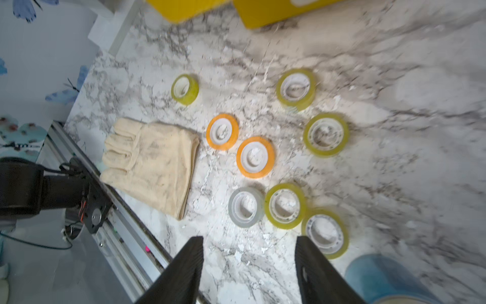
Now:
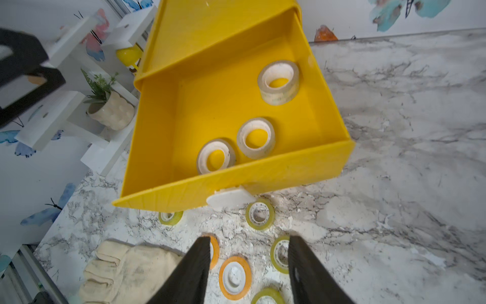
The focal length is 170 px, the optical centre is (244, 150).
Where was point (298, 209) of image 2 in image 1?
[351, 86]
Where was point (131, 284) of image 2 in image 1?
[147, 156]
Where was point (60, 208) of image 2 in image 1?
[78, 90]
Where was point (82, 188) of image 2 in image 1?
[95, 69]
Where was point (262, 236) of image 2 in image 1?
[294, 118]
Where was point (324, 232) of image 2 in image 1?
[385, 115]
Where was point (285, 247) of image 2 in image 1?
[322, 131]
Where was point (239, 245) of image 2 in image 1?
[263, 127]
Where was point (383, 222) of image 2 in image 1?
out of view
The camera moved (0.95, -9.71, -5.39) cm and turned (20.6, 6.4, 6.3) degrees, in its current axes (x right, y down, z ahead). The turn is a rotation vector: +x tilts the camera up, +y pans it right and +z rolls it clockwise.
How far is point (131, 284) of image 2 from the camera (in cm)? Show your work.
In image 1: (147, 156)
Lens distortion: small, but non-square pixels can throw off triangulation
Depth by eye ~ 31.9 cm
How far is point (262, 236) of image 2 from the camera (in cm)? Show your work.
In image 1: (294, 118)
Lens distortion: small, but non-square pixels can throw off triangulation
Depth by eye ~ 28.6 cm
